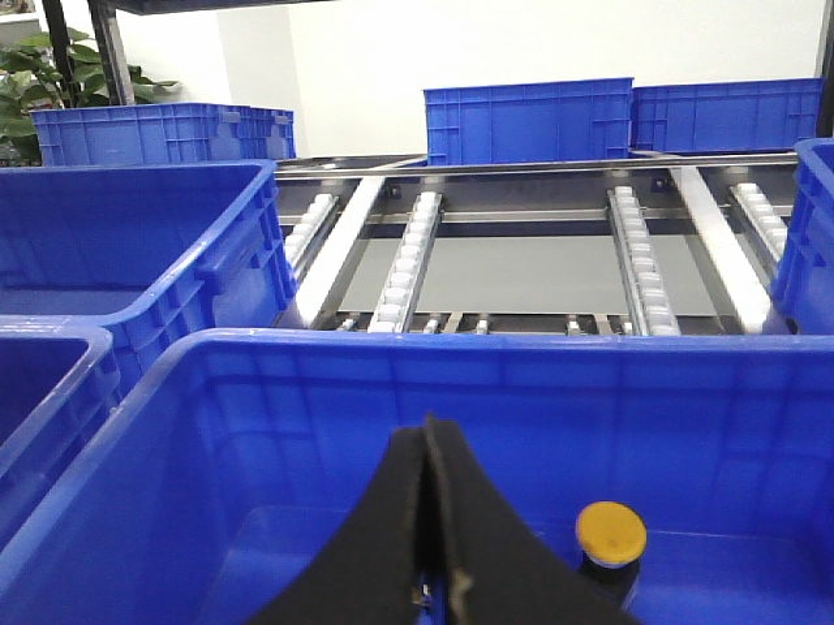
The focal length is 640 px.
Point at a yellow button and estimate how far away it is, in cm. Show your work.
Position in the image: (609, 527)
Opposite edges: (576, 533), (645, 533)
Apparent size = 645 - 576 = 69 px
Actual size ≈ 3.8 cm
Depth = focal length · actual size / apparent size = 640 · 3.8 / 69 = 35.2 cm
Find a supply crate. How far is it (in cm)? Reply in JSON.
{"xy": [154, 254], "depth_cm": 79.8}
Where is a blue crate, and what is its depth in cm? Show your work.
Position in the image: (577, 120)
Opposite edges: (428, 129), (629, 117)
Apparent size = √((629 - 428)² + (129 - 117)²) = 201 px
Actual size ≈ 42.8 cm
Depth = focal length · actual size / apparent size = 640 · 42.8 / 201 = 136.3 cm
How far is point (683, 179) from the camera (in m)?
0.968
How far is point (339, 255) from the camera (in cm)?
84.3
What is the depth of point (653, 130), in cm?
168.0
